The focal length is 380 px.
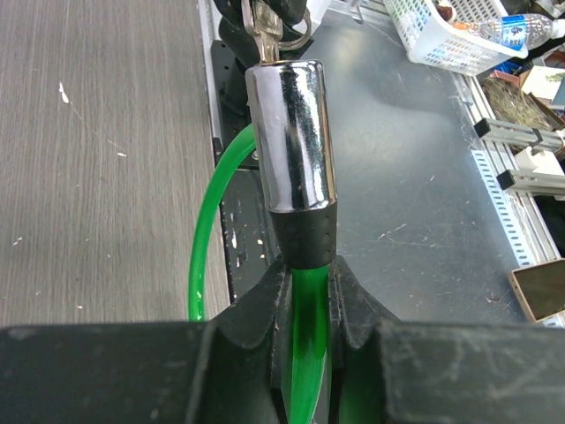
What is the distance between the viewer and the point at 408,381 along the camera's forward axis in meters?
0.031

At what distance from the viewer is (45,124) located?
0.394 m

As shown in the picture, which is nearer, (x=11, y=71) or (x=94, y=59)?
(x=11, y=71)

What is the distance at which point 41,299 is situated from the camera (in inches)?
12.83

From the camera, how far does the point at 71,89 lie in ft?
1.385

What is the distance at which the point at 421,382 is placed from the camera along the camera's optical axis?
0.099ft

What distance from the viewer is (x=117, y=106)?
43.4 centimetres

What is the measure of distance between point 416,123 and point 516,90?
32.04 inches

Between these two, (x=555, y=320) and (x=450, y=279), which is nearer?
(x=450, y=279)

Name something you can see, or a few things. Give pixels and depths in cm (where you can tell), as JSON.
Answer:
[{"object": "green cable", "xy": [311, 353]}, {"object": "chrome lock cylinder", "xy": [293, 132], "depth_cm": 10.0}, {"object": "key", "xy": [263, 35], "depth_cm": 10.4}]

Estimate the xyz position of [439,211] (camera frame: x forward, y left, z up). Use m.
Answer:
(0.557, -0.236, 0.001)

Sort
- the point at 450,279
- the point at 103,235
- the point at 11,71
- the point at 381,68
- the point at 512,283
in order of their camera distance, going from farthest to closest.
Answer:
the point at 381,68 → the point at 512,283 → the point at 450,279 → the point at 11,71 → the point at 103,235

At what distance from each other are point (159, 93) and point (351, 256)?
0.301m

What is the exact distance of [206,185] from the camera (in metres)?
0.430

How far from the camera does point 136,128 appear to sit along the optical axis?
1.412 ft

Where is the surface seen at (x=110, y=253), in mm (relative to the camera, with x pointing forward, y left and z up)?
(362, 156, -38)

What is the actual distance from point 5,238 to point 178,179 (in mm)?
158

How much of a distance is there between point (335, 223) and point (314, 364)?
0.046 m
